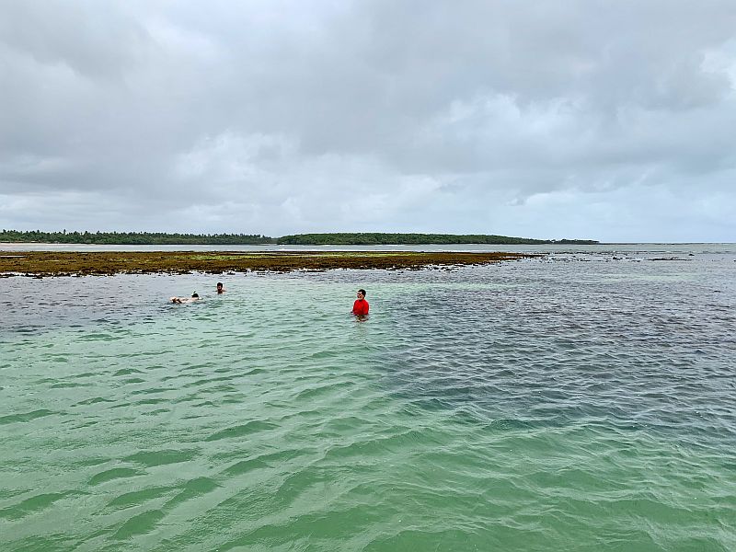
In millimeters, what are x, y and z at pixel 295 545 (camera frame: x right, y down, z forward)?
(-986, 3674, 6035)

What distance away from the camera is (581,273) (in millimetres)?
66188

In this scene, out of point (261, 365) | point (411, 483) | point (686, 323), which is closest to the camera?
point (411, 483)

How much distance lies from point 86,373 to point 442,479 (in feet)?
39.7

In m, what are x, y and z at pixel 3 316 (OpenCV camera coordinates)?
(-20.55, 2.31, 24.91)

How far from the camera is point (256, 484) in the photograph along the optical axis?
7.58m

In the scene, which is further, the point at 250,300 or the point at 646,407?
the point at 250,300

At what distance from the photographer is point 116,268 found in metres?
62.8

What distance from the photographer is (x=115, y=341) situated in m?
19.0

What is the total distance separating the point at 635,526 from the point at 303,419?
22.5ft

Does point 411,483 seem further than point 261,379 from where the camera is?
No

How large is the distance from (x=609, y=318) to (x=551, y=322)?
4.50 m

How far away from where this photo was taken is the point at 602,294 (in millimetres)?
39969

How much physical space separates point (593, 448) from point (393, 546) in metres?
5.41

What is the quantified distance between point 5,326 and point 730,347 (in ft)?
112

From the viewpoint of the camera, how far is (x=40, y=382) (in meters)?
13.2

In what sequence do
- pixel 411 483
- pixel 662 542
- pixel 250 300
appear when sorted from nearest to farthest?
pixel 662 542
pixel 411 483
pixel 250 300

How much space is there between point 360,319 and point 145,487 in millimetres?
18233

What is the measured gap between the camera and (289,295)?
3694 centimetres

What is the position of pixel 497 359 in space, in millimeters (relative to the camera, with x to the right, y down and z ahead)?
(4875, 3140, 16672)

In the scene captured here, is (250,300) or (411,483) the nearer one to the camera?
(411,483)

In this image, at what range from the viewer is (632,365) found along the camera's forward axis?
16.0 meters

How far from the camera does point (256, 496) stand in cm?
721
